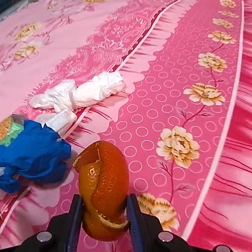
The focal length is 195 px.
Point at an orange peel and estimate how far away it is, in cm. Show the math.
Position in the image: (103, 185)
Opposite edges: (80, 195), (128, 187)
Apparent span = √((128 − 80)² + (195 − 187)²) = 49 px
True span ≈ 3.1 cm
Depth = focal length × true span / apparent span = 195 × 3.1 / 49 = 12.3 cm
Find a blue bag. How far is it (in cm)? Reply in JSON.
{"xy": [34, 153], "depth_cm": 19.7}
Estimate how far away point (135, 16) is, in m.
0.374
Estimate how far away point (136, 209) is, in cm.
10.0
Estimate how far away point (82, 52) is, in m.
0.354
